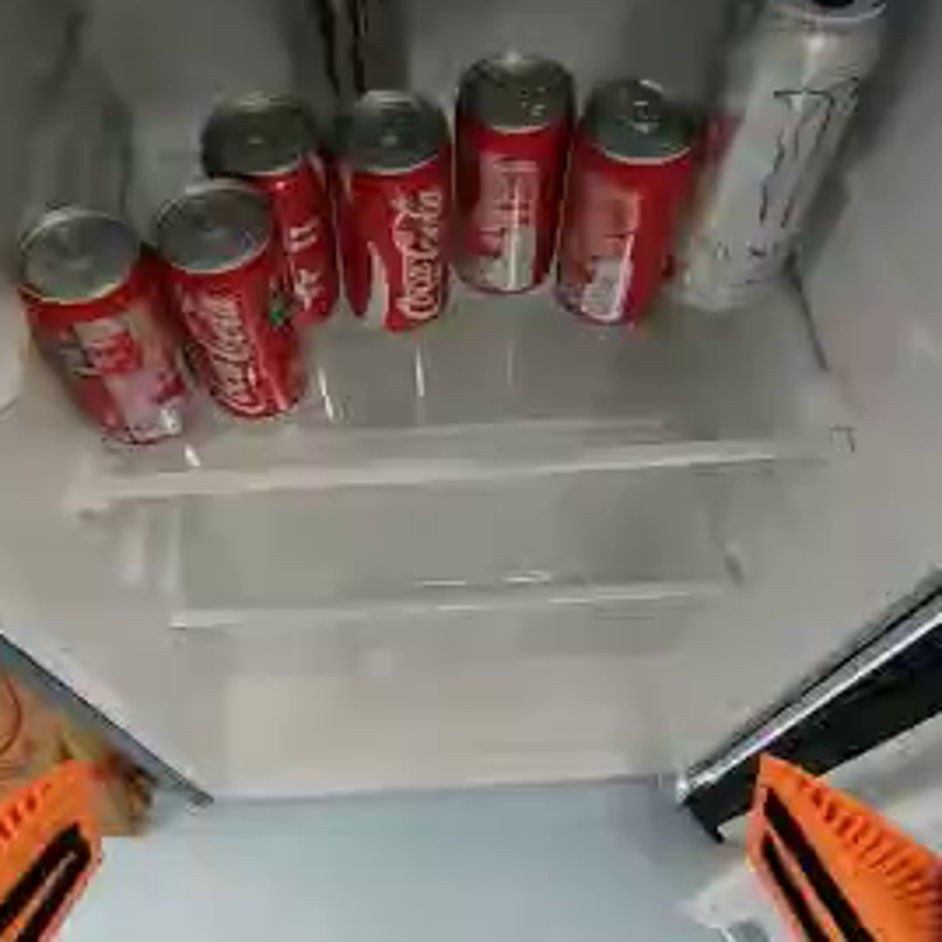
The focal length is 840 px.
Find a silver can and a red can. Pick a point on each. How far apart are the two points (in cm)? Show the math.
Silver can: pixel (807, 22), depth ≈ 32.2 cm
Red can: pixel (215, 232), depth ≈ 34.8 cm
Offset across the image ≈ 24.6 cm
Depth offset = 34.8 − 32.2 = 2.6 cm
Distance = √(offset across the image² + depth offset²) = √(24.6² + 2.6²) = 24.7 cm
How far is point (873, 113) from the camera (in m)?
0.37
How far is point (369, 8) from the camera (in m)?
0.41
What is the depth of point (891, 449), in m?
0.39
